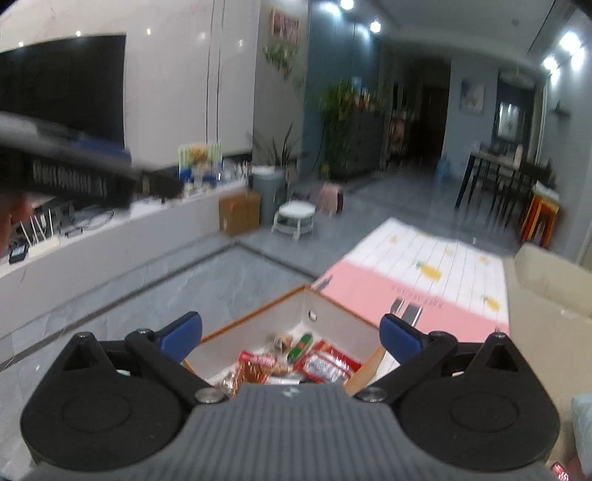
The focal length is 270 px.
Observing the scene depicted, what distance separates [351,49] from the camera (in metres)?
2.757

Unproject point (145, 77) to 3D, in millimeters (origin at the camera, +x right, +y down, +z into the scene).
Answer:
(-844, -1009, 1213)

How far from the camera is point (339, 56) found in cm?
263.6

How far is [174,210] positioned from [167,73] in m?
0.868

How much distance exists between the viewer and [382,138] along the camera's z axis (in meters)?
3.718

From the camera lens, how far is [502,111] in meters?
3.307

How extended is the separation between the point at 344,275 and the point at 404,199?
2.425 metres

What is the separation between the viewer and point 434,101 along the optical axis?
4336mm

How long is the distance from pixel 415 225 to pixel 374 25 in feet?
10.152

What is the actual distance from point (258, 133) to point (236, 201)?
771 mm

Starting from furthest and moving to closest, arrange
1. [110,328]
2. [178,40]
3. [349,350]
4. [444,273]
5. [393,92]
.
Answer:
[393,92], [178,40], [110,328], [444,273], [349,350]

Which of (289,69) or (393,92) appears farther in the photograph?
(393,92)

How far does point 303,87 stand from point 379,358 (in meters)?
2.633

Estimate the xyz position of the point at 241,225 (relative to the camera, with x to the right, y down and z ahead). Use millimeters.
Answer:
(-325, -179, 1802)

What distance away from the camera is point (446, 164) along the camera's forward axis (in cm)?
409.6

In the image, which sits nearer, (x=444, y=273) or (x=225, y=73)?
(x=444, y=273)

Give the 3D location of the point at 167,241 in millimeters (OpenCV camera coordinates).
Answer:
(-732, -65, 1530)

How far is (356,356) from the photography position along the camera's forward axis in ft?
1.591

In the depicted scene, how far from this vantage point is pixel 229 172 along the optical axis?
1.897 m

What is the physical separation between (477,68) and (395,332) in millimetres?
5297

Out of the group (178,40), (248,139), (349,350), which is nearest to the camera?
(349,350)

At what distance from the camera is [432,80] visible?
13.752 ft

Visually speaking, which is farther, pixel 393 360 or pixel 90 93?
pixel 90 93
